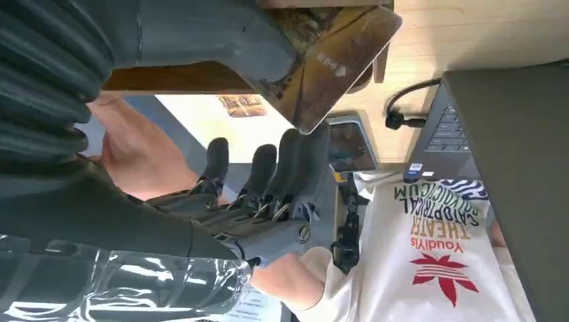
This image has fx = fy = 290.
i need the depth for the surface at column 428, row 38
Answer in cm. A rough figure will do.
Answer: 27 centimeters
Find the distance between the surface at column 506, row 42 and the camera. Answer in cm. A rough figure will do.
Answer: 26 centimeters
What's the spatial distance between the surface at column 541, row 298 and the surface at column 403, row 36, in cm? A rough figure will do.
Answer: 22 centimeters
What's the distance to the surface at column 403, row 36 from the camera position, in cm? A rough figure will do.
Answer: 27 centimeters
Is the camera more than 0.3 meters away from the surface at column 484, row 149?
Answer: No
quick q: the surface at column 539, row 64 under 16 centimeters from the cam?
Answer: No
